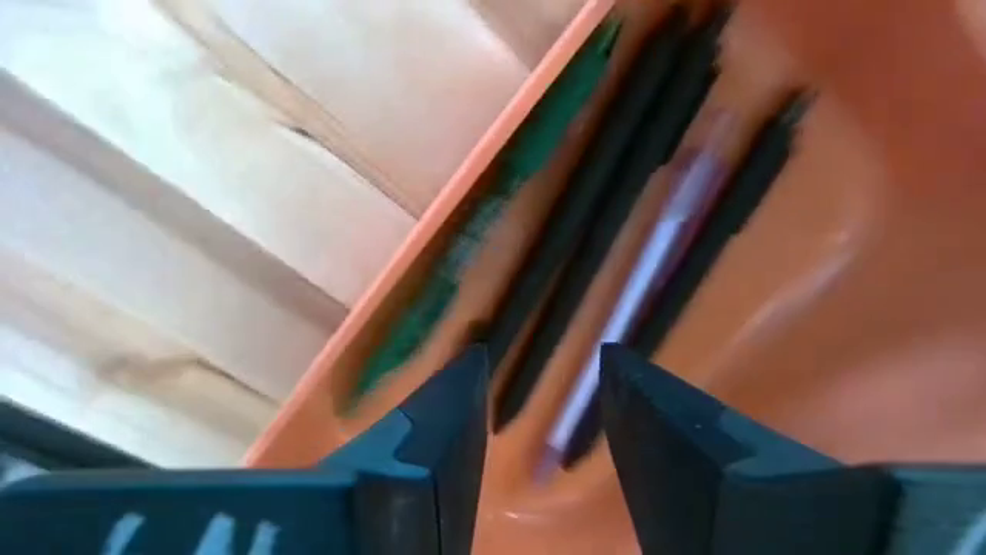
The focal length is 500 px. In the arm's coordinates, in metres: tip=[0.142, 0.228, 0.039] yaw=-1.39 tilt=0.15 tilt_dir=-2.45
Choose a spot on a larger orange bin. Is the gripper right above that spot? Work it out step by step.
Larger orange bin: at (829, 333)
Where the gripper would land: (523, 257)
Gap right in the image ≈ 0.103 m
Gap up in the image ≈ -0.027 m
Image right, in the arm's axes = (cos(yaw), sin(yaw)) = (cos(-1.39), sin(-1.39)) = (0.180, -0.984)
Image up, in the arm's axes = (-sin(yaw), cos(yaw)) = (0.984, 0.180)
Move = gap right * image right + gap up * image up = 0.103 * (0.180, -0.984) + (-0.027) * (0.984, 0.180) = (-0.008, -0.106) m
Goal = tip + move = (0.142, 0.228) + (-0.008, -0.106) = (0.134, 0.122) m
Length of the move = sqrt((-0.008)^2 + (-0.106)^2) = 0.106 m
Lined up (within 0.02 m)? 0.106 >= 0.02, so no
